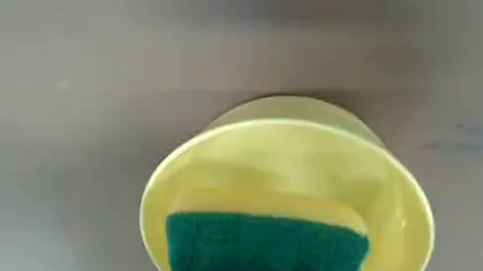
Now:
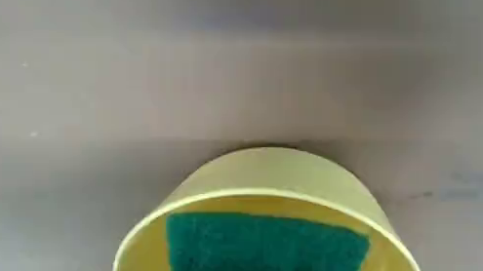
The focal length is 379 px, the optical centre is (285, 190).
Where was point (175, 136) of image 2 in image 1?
[191, 88]
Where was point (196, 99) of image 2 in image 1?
[212, 50]
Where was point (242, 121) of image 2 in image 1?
[255, 72]
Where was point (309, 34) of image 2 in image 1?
out of view
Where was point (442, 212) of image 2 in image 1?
[446, 166]
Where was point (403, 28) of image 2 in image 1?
out of view
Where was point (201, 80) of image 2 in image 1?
[217, 30]
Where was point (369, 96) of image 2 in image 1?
[377, 47]
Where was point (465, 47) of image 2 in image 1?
out of view
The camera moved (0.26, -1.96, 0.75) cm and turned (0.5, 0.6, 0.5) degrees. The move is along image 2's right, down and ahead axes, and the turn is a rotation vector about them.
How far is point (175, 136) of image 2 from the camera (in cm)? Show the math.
In image 1: (191, 88)
Lens distortion: small
With the camera's turn undone = (191, 88) rotated by (-0.5, -0.6, -0.5) degrees = (186, 92)
Parallax in y = 92 − 136 = -44 px
Pixels from centre = 92 − 190 = -98 px
Depth = (focal length × move down − pixels from centre × move ahead) ÷ parallax = (379 × (-1.96) − (-98) × 0.75) ÷ (-44) = (-742.84 − (-73.5)) ÷ (-44) = -669.34 ÷ (-44) = 15.2 cm
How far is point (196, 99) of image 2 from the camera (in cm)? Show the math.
In image 1: (212, 50)
Lens distortion: small
With the camera's turn undone = (212, 50) rotated by (-0.5, -0.6, -0.5) degrees = (207, 54)
Parallax in y = 54 − 99 = -45 px
Pixels from centre = 54 − 190 = -136 px
Depth = (focal length × move down − pixels from centre × move ahead) ÷ parallax = (379 × (-1.96) − (-136) × 0.75) ÷ (-45) = (-742.84 − (-102)) ÷ (-45) = -640.84 ÷ (-45) = 14.2 cm
